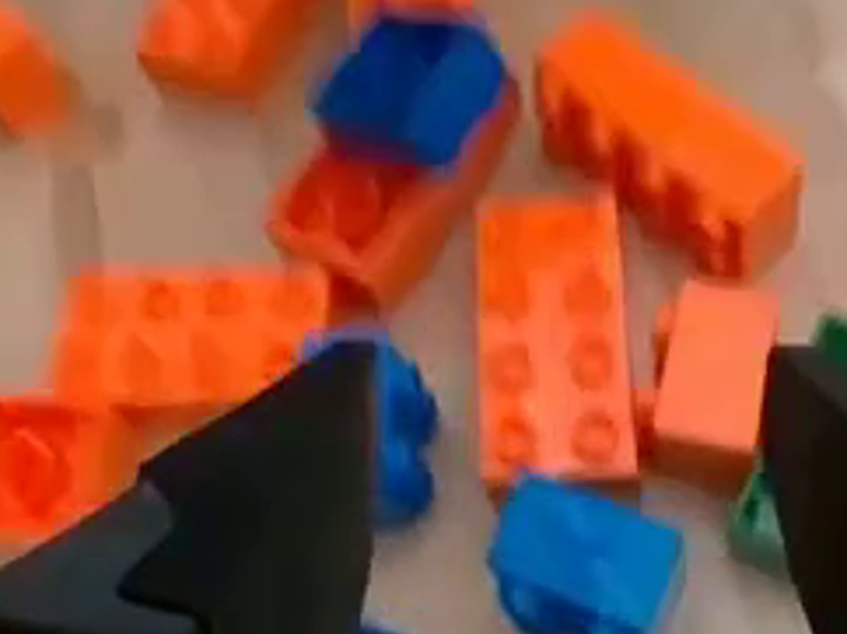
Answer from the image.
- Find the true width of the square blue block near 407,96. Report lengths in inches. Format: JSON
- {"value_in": 1.3}
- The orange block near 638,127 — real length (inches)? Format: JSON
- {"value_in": 2.7}
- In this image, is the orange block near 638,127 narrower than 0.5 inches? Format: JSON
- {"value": false}
